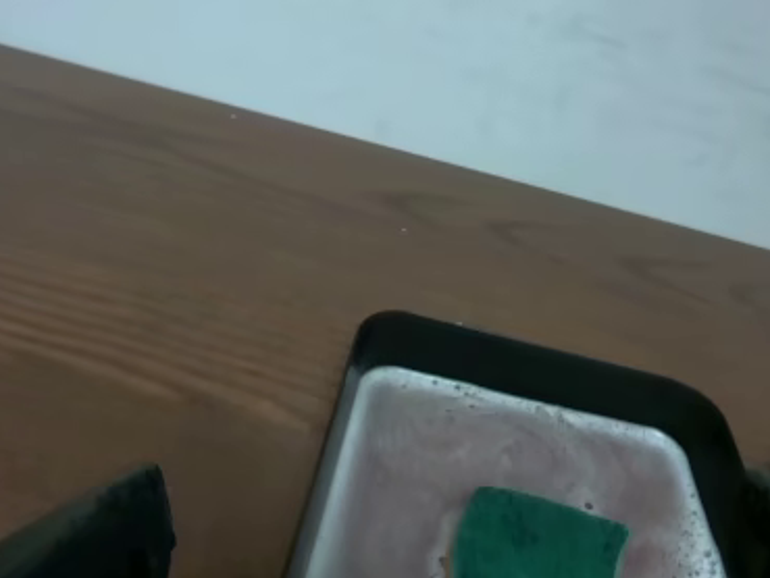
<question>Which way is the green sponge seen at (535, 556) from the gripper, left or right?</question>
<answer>Looks like right.</answer>
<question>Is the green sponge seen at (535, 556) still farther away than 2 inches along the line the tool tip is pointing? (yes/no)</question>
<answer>Yes</answer>
